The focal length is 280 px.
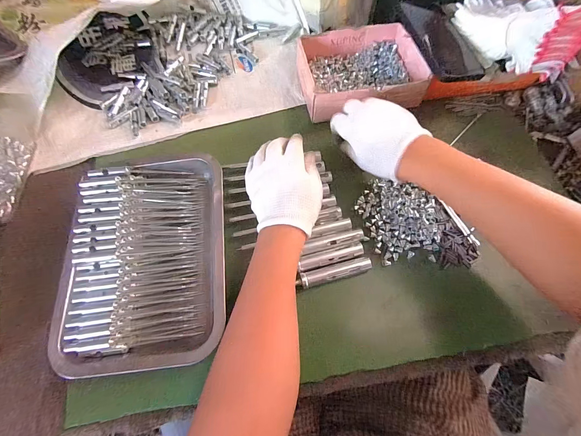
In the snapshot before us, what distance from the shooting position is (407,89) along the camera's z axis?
15.94 inches

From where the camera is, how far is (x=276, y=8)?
499 millimetres

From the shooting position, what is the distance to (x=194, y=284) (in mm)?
341

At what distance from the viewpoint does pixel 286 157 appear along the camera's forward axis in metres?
0.34

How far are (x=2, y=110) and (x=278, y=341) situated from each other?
553 millimetres

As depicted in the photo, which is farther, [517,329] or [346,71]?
[346,71]

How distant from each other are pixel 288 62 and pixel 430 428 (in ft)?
1.98

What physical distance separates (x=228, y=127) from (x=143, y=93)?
15.8cm

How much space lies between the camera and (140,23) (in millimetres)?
516

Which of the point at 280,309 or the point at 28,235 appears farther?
the point at 28,235

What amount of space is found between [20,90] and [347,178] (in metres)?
0.53

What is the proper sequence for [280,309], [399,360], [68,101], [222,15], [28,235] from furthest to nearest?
1. [222,15]
2. [68,101]
3. [28,235]
4. [399,360]
5. [280,309]

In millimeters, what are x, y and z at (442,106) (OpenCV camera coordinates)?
(244, -178, 446)

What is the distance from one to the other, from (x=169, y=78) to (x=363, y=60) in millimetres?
325

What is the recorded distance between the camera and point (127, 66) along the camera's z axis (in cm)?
49.2

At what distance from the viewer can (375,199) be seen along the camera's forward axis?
0.38 metres

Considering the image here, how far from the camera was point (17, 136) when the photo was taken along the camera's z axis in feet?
1.41

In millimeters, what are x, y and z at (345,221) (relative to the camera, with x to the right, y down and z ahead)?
(72, 4, 362)

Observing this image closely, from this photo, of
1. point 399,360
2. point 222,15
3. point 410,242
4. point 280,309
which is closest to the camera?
point 280,309

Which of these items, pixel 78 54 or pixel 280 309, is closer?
pixel 280 309

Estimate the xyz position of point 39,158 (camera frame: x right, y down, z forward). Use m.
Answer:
(-0.384, -0.091, 0.426)

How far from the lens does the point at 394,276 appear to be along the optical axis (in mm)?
344

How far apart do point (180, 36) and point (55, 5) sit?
0.30 metres
